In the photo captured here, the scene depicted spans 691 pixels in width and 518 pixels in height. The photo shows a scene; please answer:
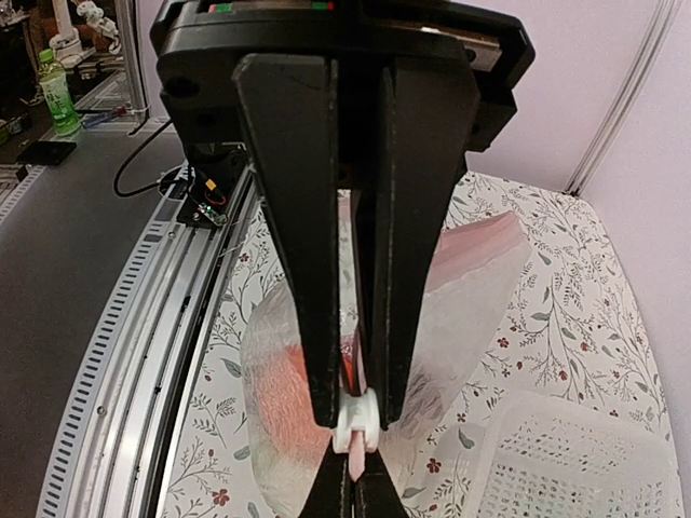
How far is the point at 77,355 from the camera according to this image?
366mm

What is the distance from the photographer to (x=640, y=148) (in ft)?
1.820

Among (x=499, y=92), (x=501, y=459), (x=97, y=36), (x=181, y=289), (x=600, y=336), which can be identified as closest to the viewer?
(x=499, y=92)

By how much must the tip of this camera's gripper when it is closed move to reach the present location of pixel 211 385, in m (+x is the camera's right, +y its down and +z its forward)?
(-0.155, 0.093, 0.286)

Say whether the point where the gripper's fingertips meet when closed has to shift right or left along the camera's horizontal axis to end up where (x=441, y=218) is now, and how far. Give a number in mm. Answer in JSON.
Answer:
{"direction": "right", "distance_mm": 17}

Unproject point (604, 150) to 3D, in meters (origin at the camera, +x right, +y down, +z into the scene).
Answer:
(0.582, -0.241, 0.670)

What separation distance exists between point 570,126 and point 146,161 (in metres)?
0.882

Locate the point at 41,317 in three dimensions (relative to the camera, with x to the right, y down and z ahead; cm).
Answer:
(-42.6, 8.5, 38.5)

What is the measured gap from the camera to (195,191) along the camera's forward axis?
0.546 meters

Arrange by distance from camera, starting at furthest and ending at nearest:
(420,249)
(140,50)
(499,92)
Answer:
(140,50) → (499,92) → (420,249)

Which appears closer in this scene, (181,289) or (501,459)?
(501,459)

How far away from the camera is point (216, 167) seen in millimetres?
537

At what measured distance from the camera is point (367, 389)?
0.260 ft

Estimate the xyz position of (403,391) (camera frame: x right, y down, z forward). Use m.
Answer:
(0.012, 0.029, 0.076)

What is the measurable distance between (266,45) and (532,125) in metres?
0.778

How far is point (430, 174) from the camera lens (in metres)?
0.070

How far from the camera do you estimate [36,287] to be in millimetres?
411

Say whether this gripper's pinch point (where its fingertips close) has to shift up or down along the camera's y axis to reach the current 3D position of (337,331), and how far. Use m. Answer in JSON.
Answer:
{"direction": "up", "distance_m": 0.037}

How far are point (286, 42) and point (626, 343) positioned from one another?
663 mm

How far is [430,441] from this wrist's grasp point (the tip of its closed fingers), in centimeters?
32.9

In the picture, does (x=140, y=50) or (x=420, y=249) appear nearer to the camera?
(x=420, y=249)

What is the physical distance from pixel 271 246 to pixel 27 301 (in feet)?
1.278

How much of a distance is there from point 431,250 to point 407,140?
2.2 cm

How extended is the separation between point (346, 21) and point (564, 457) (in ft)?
1.640

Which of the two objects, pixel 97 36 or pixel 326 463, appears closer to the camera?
pixel 326 463

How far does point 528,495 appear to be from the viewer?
1.071 ft

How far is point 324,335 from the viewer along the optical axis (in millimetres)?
72
